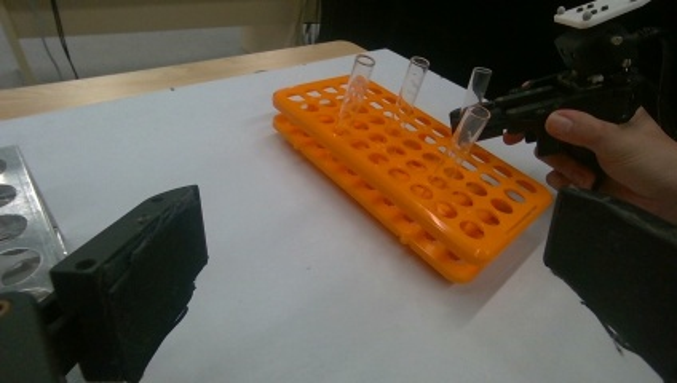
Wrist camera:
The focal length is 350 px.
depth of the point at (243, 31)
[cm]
I'd estimate 216.9 cm.
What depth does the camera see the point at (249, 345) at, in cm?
20.0 cm or so.
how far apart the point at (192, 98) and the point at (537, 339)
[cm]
Approximately 39.8 cm.
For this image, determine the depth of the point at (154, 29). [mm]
1405 mm or so.
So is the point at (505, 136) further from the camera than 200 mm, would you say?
Yep.
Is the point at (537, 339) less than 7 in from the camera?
Nope.
